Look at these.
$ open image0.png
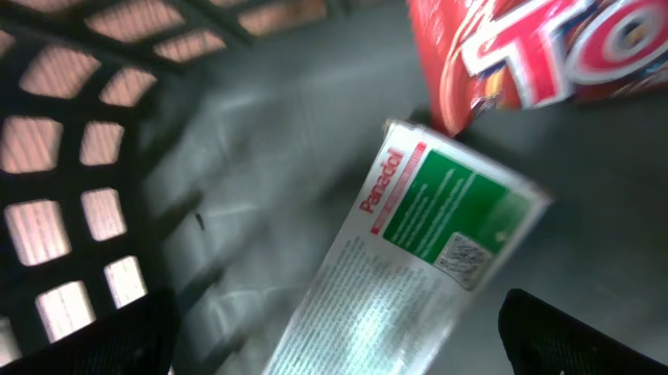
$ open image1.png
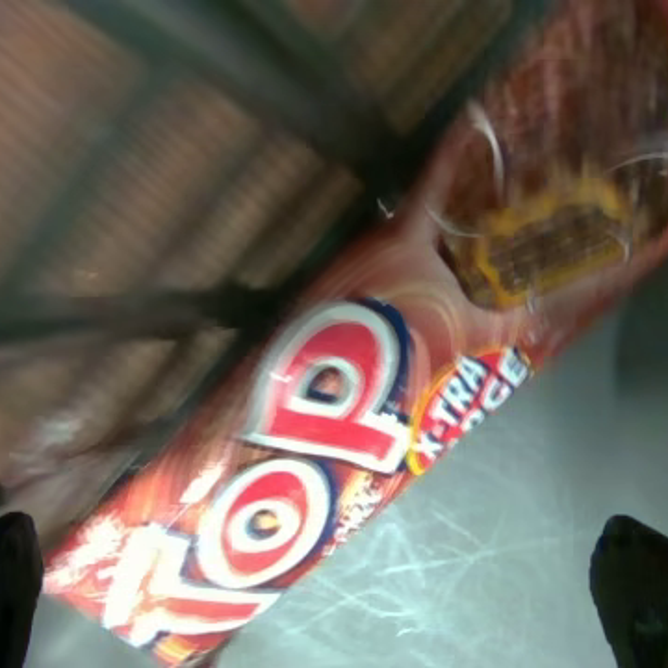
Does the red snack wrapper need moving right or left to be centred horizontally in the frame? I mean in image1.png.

left

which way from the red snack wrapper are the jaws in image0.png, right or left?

left

